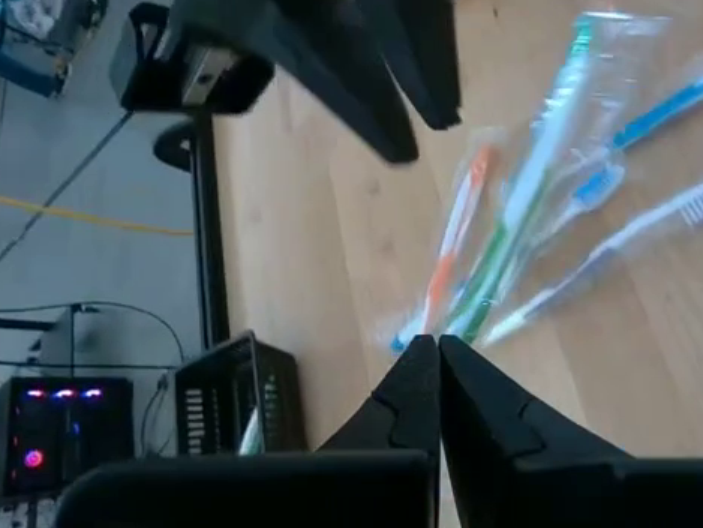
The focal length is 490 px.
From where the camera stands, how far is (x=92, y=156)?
326.7cm

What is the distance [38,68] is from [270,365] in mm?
4784

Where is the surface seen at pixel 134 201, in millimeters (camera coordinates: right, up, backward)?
(-1174, 337, -2729)

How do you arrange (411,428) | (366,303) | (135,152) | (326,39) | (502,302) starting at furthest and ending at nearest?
1. (135,152)
2. (366,303)
3. (502,302)
4. (326,39)
5. (411,428)

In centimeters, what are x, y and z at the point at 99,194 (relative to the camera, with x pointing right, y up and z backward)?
(-152.7, 42.4, -307.3)

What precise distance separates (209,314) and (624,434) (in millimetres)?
369

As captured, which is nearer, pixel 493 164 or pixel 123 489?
pixel 123 489

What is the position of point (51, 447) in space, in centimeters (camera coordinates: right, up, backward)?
(-123.6, -76.1, -208.8)

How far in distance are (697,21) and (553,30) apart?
0.08 meters

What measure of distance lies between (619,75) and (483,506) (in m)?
0.28

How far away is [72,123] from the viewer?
3.66 metres

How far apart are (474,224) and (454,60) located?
0.20 metres

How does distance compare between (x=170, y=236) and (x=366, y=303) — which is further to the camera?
(x=170, y=236)

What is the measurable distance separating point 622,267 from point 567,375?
65mm

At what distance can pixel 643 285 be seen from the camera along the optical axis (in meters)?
0.24

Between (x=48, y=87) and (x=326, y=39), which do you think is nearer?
(x=326, y=39)

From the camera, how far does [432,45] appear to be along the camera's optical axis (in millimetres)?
118

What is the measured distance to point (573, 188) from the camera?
0.27m

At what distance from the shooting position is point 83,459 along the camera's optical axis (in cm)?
214.4

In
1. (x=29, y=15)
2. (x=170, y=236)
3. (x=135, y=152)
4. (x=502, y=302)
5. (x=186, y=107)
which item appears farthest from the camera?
(x=29, y=15)

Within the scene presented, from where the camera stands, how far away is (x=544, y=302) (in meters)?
0.27

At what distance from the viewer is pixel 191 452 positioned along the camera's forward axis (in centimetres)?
40.6

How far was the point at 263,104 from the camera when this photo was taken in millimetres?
508
